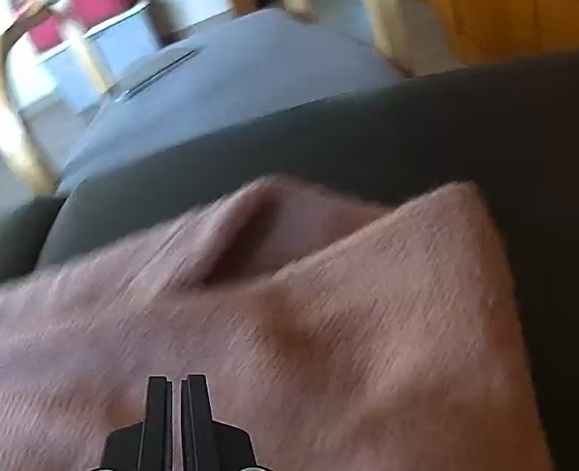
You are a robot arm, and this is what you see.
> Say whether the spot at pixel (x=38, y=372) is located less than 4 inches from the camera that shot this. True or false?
false
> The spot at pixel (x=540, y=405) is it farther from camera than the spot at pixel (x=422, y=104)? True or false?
false
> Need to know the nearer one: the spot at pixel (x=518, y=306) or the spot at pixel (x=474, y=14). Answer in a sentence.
Out of the spot at pixel (x=518, y=306) and the spot at pixel (x=474, y=14), closest to the camera is the spot at pixel (x=518, y=306).
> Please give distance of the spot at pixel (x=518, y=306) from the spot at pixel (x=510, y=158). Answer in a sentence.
Between the spot at pixel (x=518, y=306) and the spot at pixel (x=510, y=158), the distance is 3.6 inches.
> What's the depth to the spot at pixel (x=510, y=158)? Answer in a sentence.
The camera sees the spot at pixel (x=510, y=158) at a depth of 8.6 inches.
